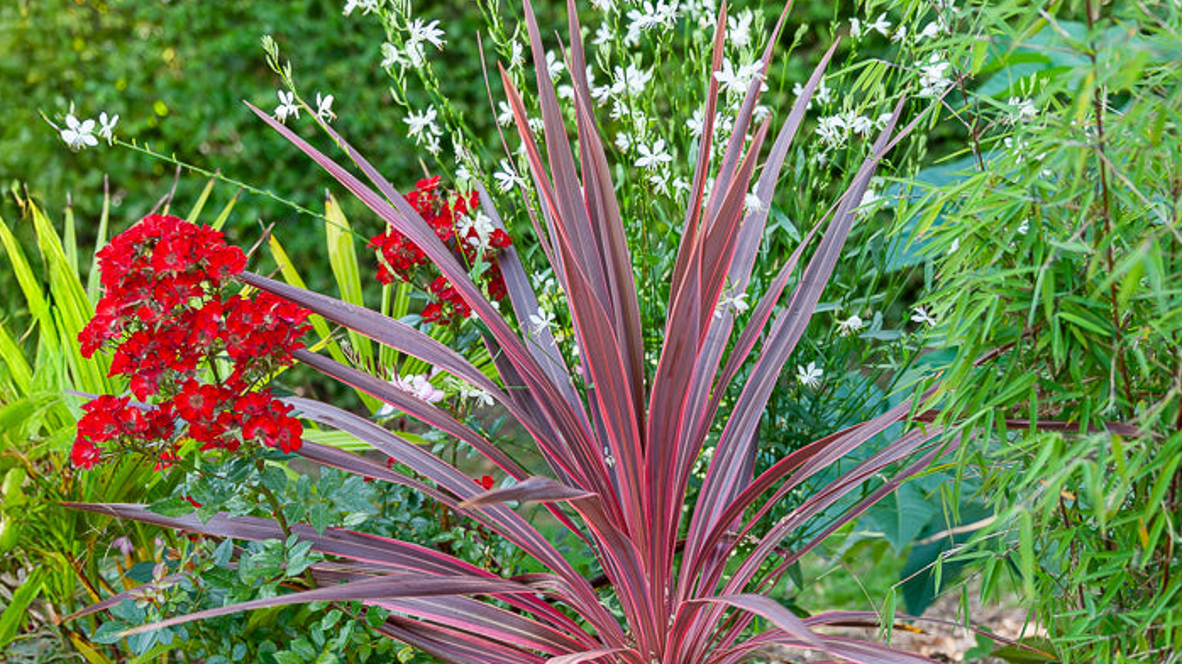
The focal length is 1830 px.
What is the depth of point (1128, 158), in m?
1.34
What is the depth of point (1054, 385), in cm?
142.7
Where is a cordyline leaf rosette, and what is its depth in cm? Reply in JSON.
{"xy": [652, 597], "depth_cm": 162.2}
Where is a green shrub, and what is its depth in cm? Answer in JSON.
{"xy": [295, 652], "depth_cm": 164.4}
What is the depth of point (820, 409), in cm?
180.8
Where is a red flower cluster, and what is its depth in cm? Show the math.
Pixel: (183, 344)
Endpoints: (166, 215), (204, 449)
Apparent size = sqrt((204 - 166)^2 + (449 - 215)^2) = 237 px
Actual size: about 20.3 cm
Distance = focal length * actual size / apparent size = 1830 * 20.3 / 237 = 156.7 cm
